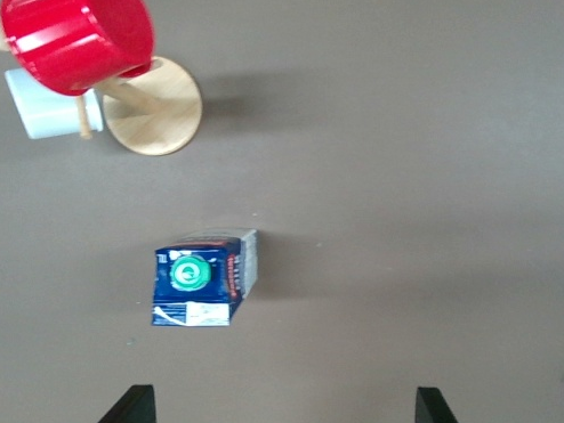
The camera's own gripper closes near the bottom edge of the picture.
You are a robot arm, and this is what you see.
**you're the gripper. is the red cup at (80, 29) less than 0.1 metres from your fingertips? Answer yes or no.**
no

